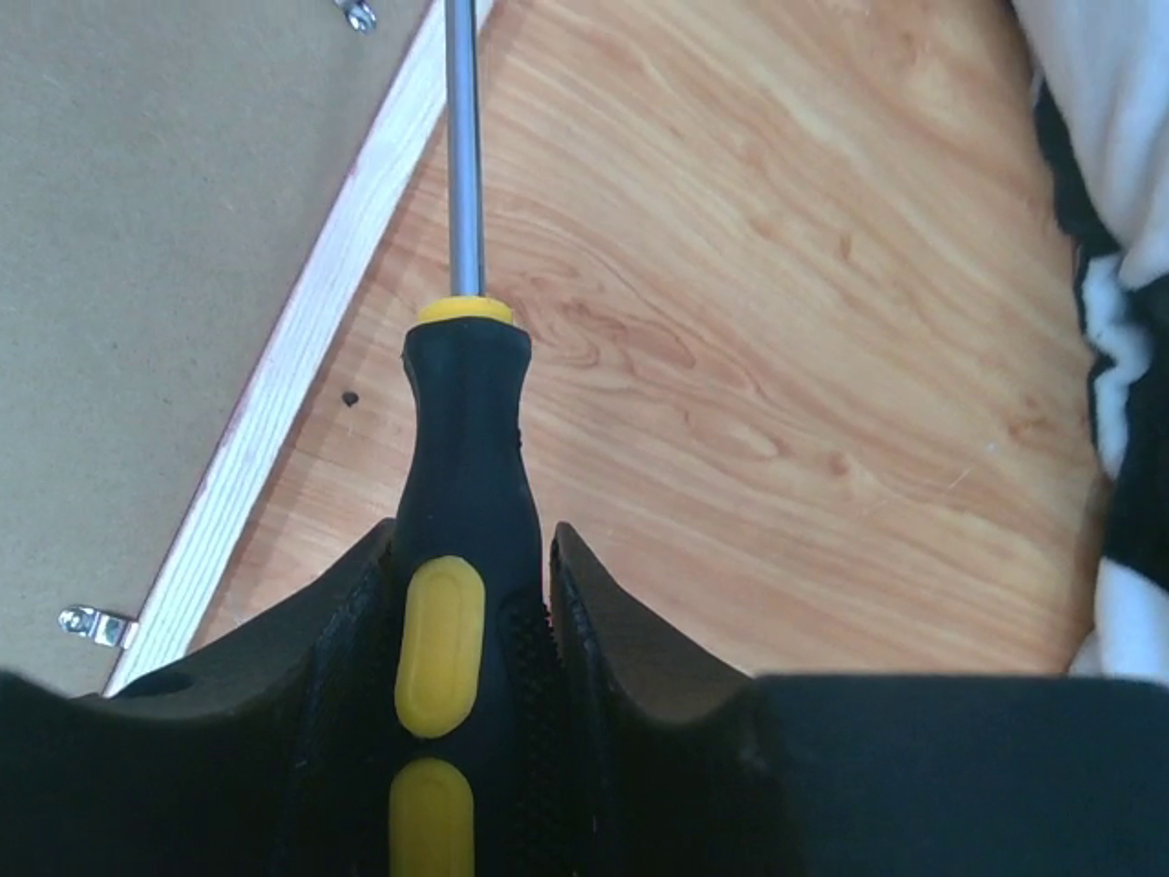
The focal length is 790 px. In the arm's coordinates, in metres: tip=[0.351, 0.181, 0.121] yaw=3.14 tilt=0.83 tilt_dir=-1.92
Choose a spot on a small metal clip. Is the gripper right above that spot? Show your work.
Small metal clip: at (86, 622)
Where the gripper would land: (376, 467)
Error right in the picture ≈ -0.081 m
Error up in the picture ≈ -0.037 m
Picture right, in the arm's axes = (cos(yaw), sin(yaw)) = (cos(3.14), sin(3.14)) = (-1.000, 0.002)
Picture up, in the arm's axes = (-sin(yaw), cos(yaw)) = (-0.002, -1.000)
Move = error right × picture right + error up × picture up = -0.081 × (-1.000, 0.002) + (-0.037) × (-0.002, -1.000) = (0.081, 0.037) m
Target = tip + move = (0.351, 0.181) + (0.081, 0.037) = (0.432, 0.218) m
Length of the move = √(0.081² + 0.037²) = 0.089 m
Lined up (within 0.02 m)? 0.089 ≥ 0.02, so no
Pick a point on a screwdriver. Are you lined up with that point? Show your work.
Screwdriver: at (473, 799)
Where the gripper would land: (376, 467)
Error right in the picture ≈ -0.018 m, ignoring height (the point only appears right of the landing spot because of the viewpoint)
Error up in the picture ≈ -0.019 m
Picture right, in the arm's axes = (cos(yaw), sin(yaw)) = (cos(3.14), sin(3.14)) = (-1.000, 0.002)
Picture up, in the arm's axes = (-sin(yaw), cos(yaw)) = (-0.002, -1.000)
Move = error right × picture right + error up × picture up = -0.018 × (-1.000, 0.002) + (-0.019) × (-0.002, -1.000) = (0.018, 0.019) m
Target = tip + move = (0.351, 0.181) + (0.018, 0.019) = (0.369, 0.200) m
Length of the move = √(0.018² + 0.019²) = 0.026 m
Lined up (within 0.02 m)? 0.026 ≥ 0.02, so no
